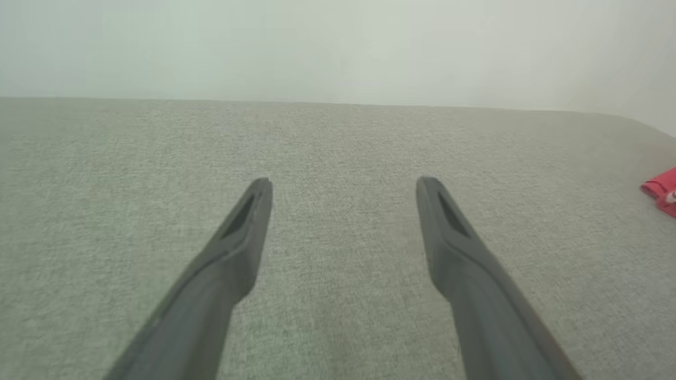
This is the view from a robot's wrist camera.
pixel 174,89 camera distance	458 millimeters
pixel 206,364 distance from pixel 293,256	104 millimeters
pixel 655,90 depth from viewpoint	759 millimeters
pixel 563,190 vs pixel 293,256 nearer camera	pixel 293,256
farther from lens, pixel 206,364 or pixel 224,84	pixel 224,84
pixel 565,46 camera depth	615 millimeters
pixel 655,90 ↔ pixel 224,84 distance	901 millimeters
